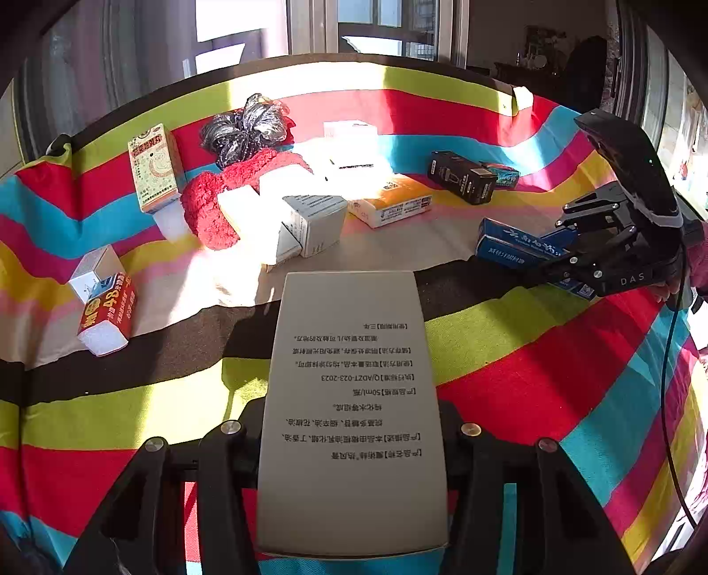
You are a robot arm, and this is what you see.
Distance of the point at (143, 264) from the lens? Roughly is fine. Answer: 0.21 metres
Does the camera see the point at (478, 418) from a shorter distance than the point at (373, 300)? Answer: no
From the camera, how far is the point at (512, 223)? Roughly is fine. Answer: 0.25 metres
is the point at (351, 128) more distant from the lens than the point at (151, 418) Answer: yes
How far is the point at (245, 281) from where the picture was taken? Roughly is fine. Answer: 0.19 metres
